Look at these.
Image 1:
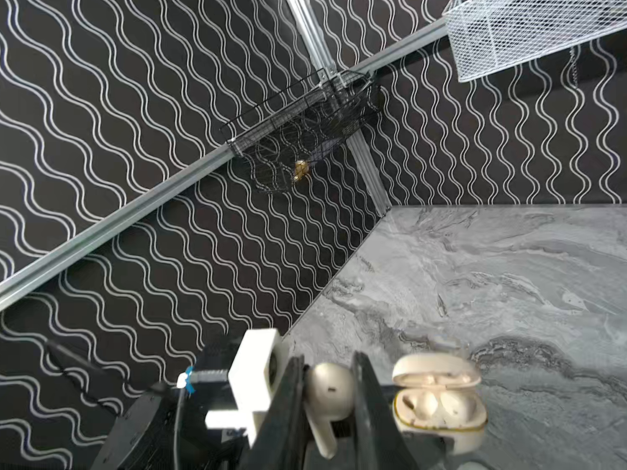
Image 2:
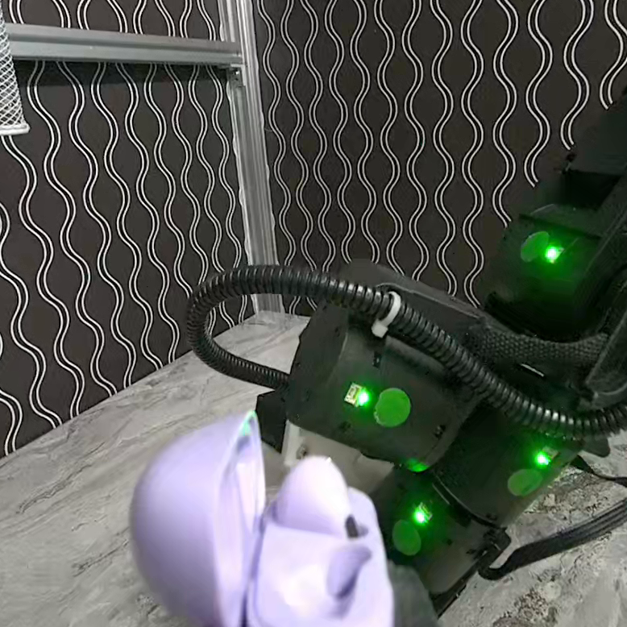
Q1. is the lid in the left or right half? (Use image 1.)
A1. right

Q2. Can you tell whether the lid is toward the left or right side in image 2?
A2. left

